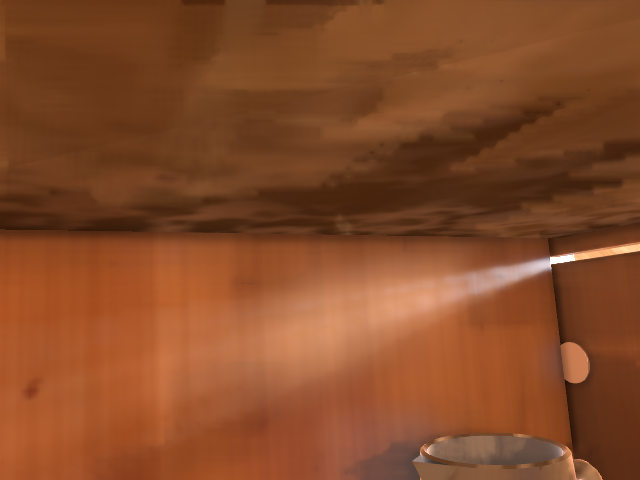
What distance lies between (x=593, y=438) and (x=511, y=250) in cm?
15.4

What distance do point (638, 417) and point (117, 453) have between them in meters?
0.344

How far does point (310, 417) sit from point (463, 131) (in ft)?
0.767

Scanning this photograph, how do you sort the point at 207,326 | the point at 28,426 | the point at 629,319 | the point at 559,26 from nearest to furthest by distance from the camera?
the point at 559,26 < the point at 28,426 < the point at 207,326 < the point at 629,319

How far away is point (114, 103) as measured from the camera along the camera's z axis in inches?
5.31

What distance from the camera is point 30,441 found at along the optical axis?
0.282 m

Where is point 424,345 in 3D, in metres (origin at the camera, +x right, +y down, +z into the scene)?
(0.074, 0.075, 0.388)

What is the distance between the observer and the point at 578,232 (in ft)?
1.361

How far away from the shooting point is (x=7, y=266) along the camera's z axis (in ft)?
0.953

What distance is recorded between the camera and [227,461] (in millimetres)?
321

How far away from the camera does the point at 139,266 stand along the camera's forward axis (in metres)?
0.318

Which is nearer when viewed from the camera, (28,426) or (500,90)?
(500,90)

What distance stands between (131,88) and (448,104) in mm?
81

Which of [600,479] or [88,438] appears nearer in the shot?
[88,438]

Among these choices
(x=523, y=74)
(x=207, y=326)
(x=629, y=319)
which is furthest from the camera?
(x=629, y=319)

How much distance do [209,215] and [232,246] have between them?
0.069 metres

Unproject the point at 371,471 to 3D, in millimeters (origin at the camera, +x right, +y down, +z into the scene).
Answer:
(34, 151, 357)

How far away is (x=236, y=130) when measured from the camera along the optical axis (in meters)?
0.158

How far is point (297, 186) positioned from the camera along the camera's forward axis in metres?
0.227

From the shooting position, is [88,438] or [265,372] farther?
[265,372]

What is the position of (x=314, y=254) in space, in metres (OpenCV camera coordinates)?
(-0.004, 0.010, 0.365)

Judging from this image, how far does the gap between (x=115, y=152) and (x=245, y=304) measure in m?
0.182

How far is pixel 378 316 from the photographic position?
0.377 meters
